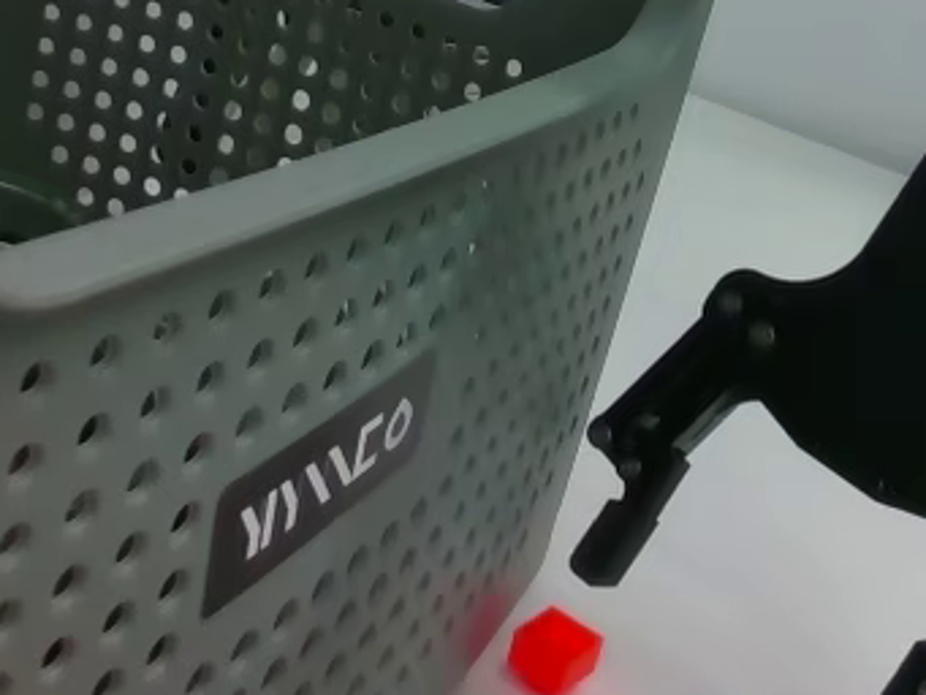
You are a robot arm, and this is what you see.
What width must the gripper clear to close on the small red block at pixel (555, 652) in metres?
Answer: approx. 0.018 metres
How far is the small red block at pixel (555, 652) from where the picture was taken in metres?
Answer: approx. 0.378 metres
